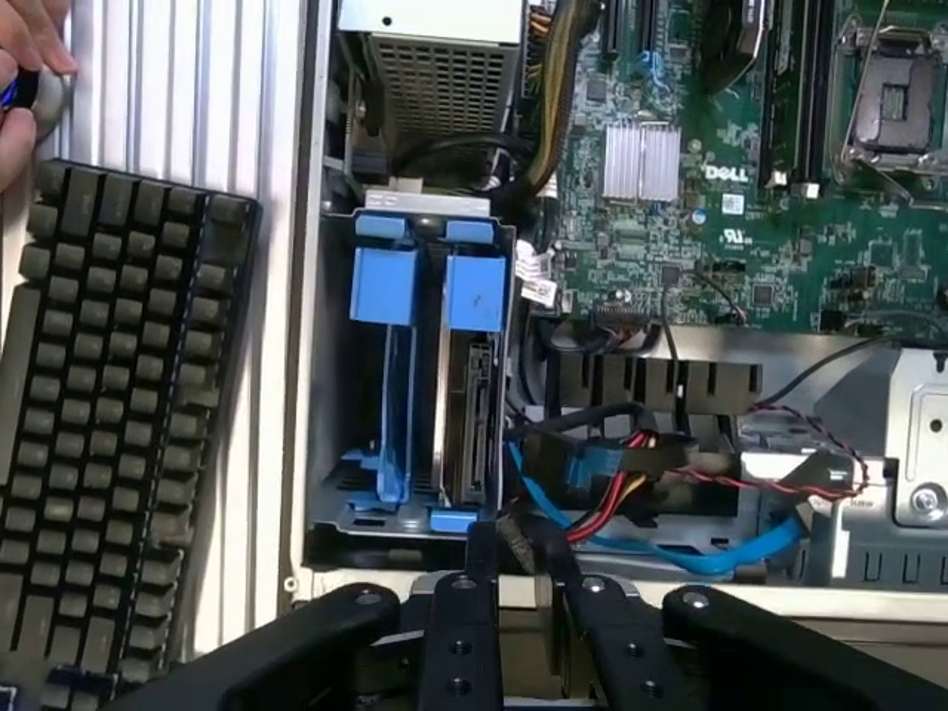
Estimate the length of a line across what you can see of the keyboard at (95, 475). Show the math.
Physical size ≈ 29.0 cm
Edge pixels: (58, 667), (153, 182)
Apparent size = √((153 - 58)² + (667 - 182)²) = 494 px
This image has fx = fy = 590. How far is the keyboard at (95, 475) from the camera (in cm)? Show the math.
Depth = focal length × physical size / apparent size = 590 × 29.0 / 494 = 34.6 cm
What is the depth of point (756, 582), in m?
0.24
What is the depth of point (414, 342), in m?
0.25
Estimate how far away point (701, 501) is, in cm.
27.3
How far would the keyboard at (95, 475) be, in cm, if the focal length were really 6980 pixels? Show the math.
Depth = focal length × physical size / apparent size = 6980 × 29.0 / 494 = 409.8 cm
